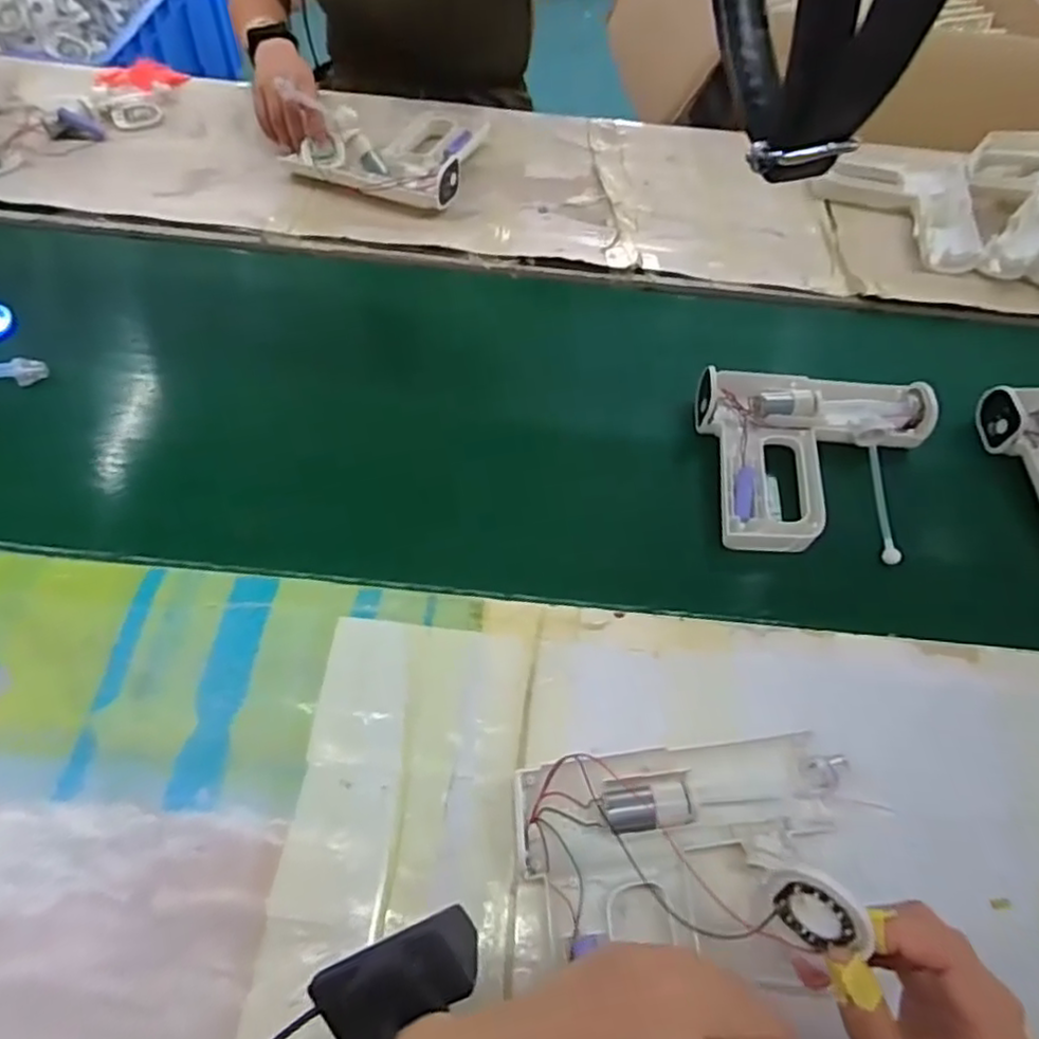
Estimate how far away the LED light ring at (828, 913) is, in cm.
30.7
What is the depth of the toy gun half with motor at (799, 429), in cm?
62.2
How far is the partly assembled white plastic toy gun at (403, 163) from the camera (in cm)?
85.1
